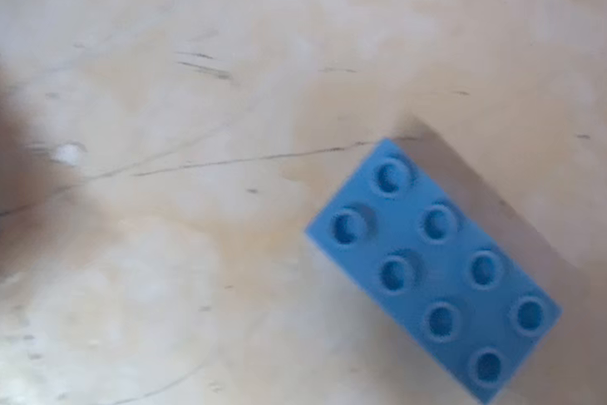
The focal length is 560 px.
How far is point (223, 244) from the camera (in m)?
0.159
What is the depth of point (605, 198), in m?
0.169
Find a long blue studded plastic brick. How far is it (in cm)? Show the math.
Position in the image: (391, 227)
Edges: (345, 183), (525, 358)
Size in pixels = sqrt((525 - 345)**2 + (358 - 183)**2) = 251 px
Real size ~ 6.3 cm
Depth = focal length * real size / size in pixels = 560 * 6.3 / 251 = 14.1 cm
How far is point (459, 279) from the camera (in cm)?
14.4
